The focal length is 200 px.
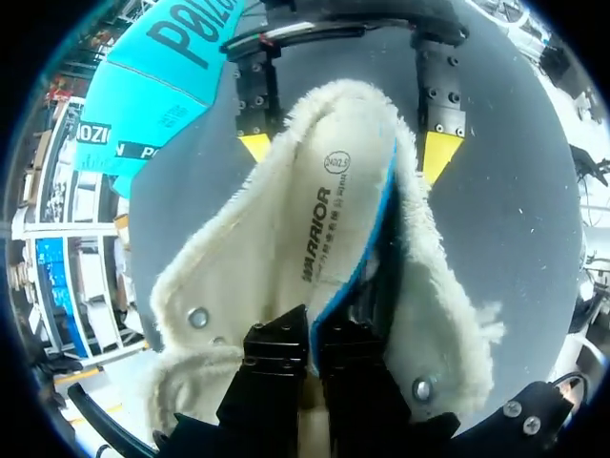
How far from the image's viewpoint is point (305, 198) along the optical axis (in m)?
0.103

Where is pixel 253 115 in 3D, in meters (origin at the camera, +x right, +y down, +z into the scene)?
(-0.031, -0.063, 0.090)

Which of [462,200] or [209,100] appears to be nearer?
[462,200]

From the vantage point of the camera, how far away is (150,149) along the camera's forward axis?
0.214 metres

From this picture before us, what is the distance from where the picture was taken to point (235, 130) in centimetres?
16.2

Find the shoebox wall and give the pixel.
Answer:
(162, 75)

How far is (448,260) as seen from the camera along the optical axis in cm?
10.3

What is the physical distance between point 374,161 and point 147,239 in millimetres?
330

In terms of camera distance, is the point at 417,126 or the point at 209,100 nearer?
the point at 417,126

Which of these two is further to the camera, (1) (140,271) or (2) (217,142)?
(1) (140,271)

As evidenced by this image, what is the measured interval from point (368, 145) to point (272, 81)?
0.064 metres

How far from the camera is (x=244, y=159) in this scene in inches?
6.18

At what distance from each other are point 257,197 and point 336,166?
43mm

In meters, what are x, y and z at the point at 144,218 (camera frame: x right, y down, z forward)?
(-0.274, -0.027, 0.247)

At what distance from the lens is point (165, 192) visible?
0.701 ft

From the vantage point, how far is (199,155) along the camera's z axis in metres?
0.183

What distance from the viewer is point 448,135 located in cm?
6.7

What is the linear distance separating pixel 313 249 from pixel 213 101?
212mm
